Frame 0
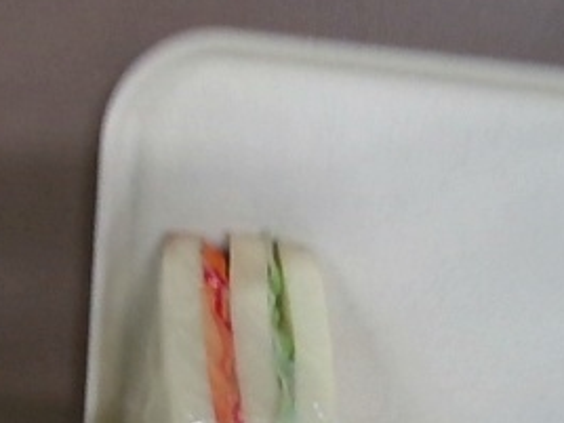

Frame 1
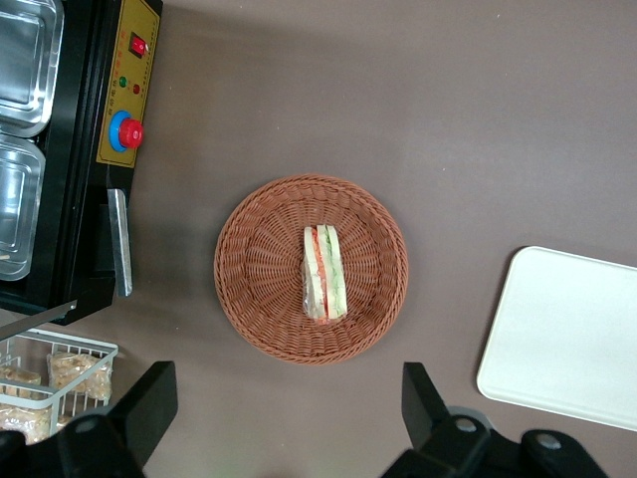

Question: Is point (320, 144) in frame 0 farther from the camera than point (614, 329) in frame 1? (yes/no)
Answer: No.

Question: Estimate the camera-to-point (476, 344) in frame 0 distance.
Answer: 10.6in.

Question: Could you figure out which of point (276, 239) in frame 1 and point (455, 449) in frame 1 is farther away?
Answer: Point (276, 239) in frame 1.

